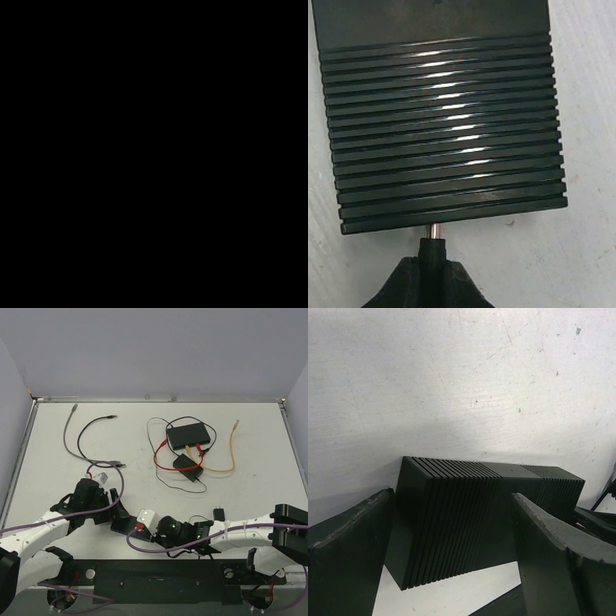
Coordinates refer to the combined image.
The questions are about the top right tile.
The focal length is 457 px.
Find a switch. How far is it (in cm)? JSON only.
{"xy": [444, 121], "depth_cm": 13.0}
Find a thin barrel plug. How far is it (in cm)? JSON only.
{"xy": [429, 260], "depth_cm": 13.8}
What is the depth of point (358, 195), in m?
0.129
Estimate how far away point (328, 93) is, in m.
0.130
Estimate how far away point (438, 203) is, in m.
0.130
